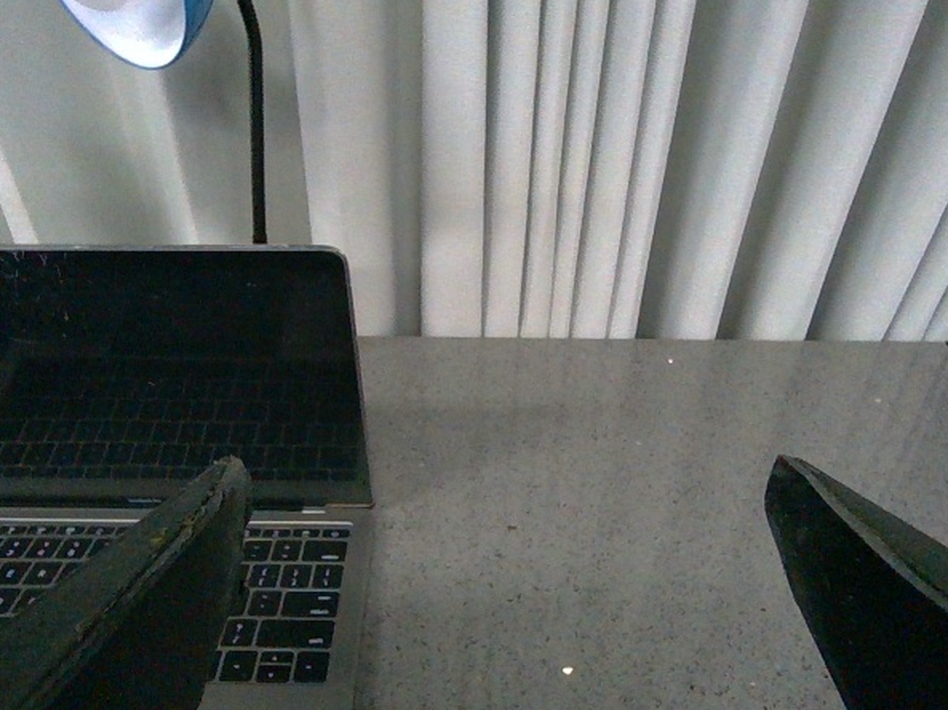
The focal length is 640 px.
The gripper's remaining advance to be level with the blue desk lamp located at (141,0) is 318 millimeters.
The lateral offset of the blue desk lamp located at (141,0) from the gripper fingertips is 176 millimeters to the left.
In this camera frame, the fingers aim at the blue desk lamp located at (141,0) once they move up.
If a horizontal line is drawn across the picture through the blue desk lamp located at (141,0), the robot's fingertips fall below it.
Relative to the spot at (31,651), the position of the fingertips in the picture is higher.
